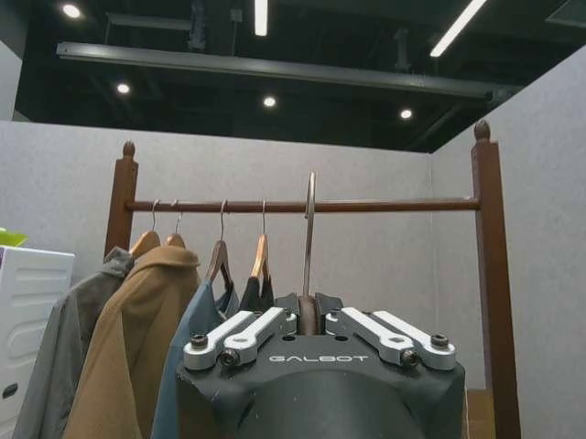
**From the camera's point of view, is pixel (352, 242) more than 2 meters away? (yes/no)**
yes

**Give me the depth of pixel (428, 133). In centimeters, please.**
~537.3 centimeters

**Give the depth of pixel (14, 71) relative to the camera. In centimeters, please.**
~334.1 centimeters

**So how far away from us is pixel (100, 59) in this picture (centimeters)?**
~383.3 centimeters

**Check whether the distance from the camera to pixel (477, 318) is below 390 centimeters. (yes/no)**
yes

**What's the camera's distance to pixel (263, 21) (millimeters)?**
~3539 millimeters

